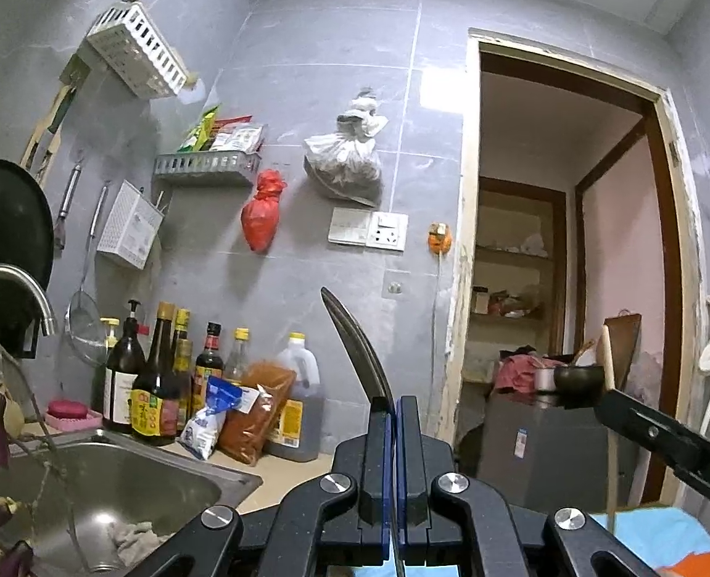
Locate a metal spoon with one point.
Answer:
(352, 339)

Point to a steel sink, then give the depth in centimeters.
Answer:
[152,490], 51.5 centimeters

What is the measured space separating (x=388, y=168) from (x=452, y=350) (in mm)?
454

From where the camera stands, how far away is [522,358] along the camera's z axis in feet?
5.784

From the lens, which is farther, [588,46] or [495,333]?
[495,333]

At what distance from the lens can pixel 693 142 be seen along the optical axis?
2.692ft

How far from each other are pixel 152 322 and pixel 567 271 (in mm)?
2087

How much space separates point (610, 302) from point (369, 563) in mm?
1878

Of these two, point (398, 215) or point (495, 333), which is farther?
point (495, 333)

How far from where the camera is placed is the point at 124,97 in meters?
0.650

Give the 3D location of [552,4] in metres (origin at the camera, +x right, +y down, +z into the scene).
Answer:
(0.692, -1.078, 0.966)

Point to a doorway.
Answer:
(567, 271)

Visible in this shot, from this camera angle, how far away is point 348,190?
82.3 cm

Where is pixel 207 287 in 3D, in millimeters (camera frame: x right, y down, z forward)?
(-357, -5, 869)

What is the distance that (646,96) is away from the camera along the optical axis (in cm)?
92.0

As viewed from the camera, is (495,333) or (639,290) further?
(495,333)

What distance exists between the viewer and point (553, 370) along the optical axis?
1372 mm

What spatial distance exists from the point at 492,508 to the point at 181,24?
112.7cm

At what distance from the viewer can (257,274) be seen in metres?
0.862

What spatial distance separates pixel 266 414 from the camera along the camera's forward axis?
669 millimetres
